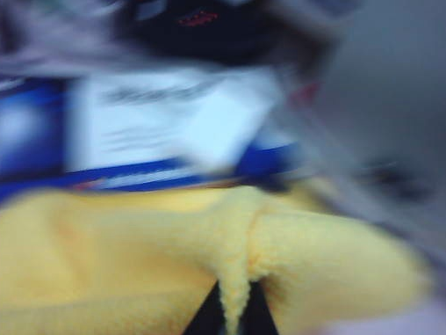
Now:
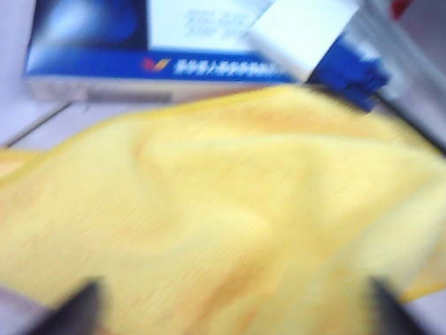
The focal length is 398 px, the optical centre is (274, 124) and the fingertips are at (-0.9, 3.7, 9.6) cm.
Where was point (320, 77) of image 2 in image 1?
[243, 169]
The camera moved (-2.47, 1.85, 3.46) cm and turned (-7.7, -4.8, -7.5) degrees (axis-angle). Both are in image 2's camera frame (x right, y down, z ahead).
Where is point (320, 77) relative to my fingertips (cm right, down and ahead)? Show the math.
Same point in image 1: (243, 169)
Lens distortion: small
Corrected for the turn = (243, 169) rotated by (7.7, 4.8, 7.5) degrees = (274, 113)
Disparity in x = 274 - 320 = -46 px
Pixels from centre = 274 - 274 = 0 px
Depth = (focal length * move right - pixels from centre * move ahead) / disparity = (398 * (-2.47) - 0 * 3.46) / (-46) = (-983.06 - 0) / (-46) = -983.06 / (-46) = 21.4 cm
Right of the camera = (x - centre x) * depth / focal length = (320 - 274) * 21.4 / 398 = 2.5 cm
Down from the camera = (y - centre y) * depth / focal length = (77 - 124) * 21.4 / 398 = -2.5 cm
Offset = (right, down, depth) - fingertips = (2.5, -2.5, 21.4) - (-0.9, 3.7, 9.6) = (3.4, -6.2, 11.8) cm
Between the fingers? no
